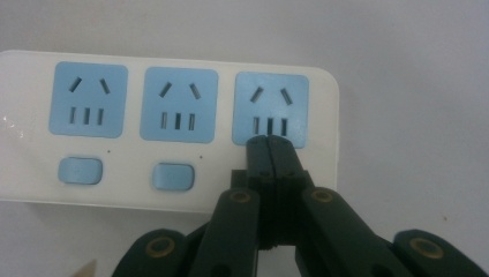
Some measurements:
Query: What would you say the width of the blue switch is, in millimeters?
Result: 12 millimetres.
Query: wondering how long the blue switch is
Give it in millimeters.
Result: 20 millimetres.
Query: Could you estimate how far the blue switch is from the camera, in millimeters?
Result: 111 millimetres.
